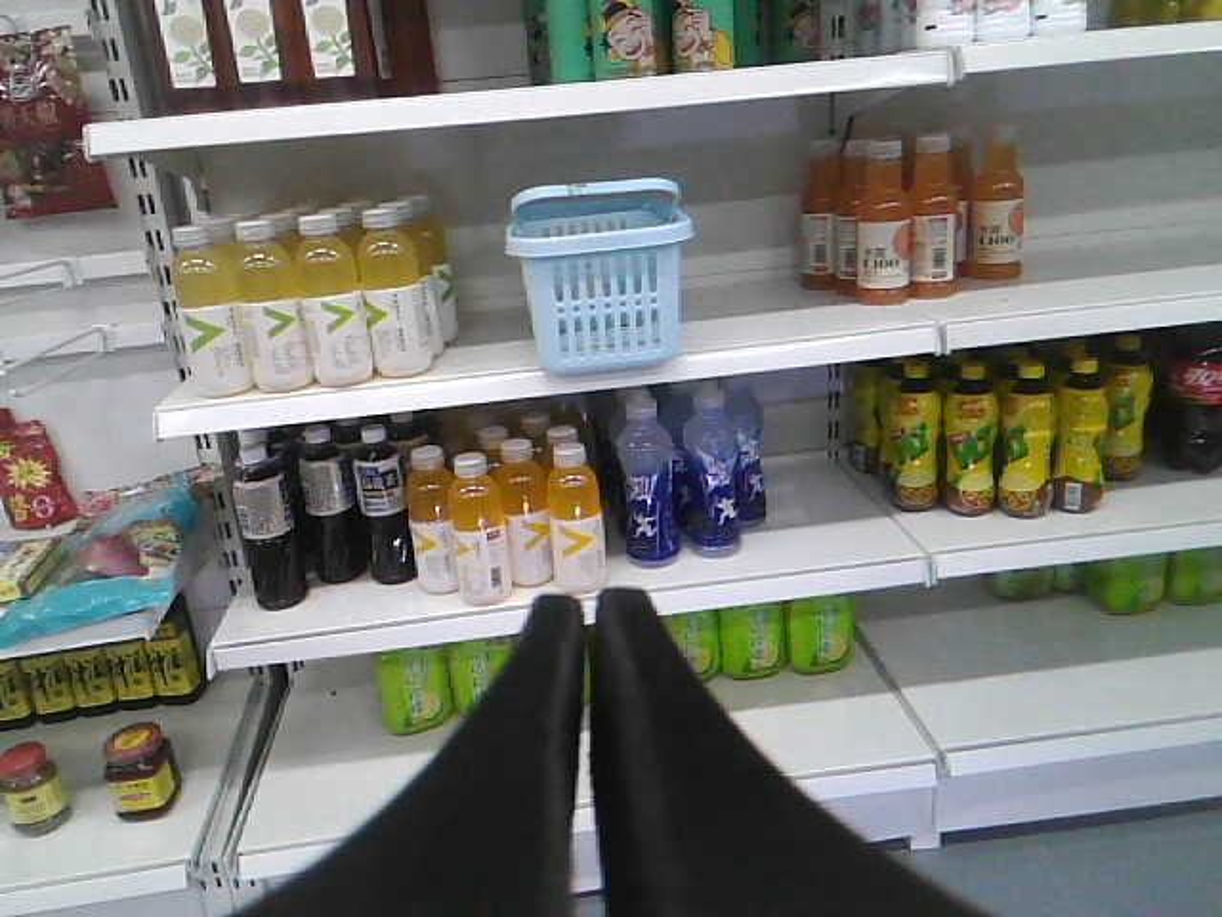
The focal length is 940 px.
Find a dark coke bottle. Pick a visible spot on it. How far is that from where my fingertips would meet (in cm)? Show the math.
Where the fingertips would meet: at (589, 656), depth ~ 12.0 cm
Dark coke bottle: at (333, 514), depth ~ 122.0 cm
Forward = object depth - fingertip depth = 122.0 - 12.0 = 110.0 cm
Right of the fingertips ~ -32.8 cm
Down from the fingertips ~ 9.1 cm
Total distance = sqrt(forward**2 + right**2 + down**2) = sqrt(110.0**2 + (-32.8)**2 + 9.1**2) = 115.1 cm
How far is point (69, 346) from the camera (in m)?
1.299
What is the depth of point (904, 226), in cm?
115.8
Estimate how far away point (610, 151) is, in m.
1.333
